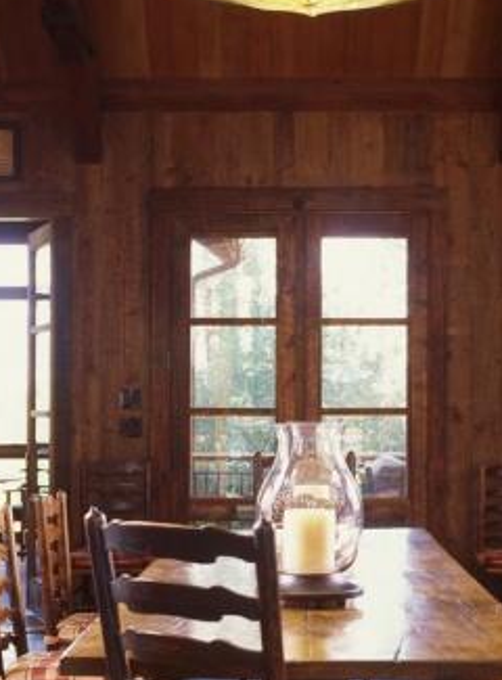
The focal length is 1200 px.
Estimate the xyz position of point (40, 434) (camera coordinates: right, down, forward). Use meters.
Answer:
(-1.23, 0.55, 7.10)

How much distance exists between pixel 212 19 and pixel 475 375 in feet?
7.99

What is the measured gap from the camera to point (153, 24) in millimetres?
6555

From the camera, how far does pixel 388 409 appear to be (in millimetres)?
6752

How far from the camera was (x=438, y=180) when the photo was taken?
6.77m

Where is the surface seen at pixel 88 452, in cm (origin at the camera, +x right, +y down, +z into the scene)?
(-91, 63, 676)

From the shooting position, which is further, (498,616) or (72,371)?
(72,371)

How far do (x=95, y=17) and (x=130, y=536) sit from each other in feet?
15.8

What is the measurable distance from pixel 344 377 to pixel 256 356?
0.51 meters

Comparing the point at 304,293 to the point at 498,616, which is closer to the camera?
the point at 498,616

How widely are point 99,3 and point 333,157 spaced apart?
59.9 inches

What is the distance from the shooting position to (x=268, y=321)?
6.81 metres

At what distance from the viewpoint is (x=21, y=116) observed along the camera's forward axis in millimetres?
6887

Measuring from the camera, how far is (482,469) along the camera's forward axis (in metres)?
6.59

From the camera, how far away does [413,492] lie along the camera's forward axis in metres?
6.69

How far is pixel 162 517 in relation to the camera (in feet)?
22.2

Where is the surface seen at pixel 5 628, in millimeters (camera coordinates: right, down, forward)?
(-1416, 1665, 6957)

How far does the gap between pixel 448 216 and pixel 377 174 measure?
0.47m

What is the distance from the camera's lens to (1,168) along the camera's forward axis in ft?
22.5

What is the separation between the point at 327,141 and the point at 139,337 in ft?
5.04
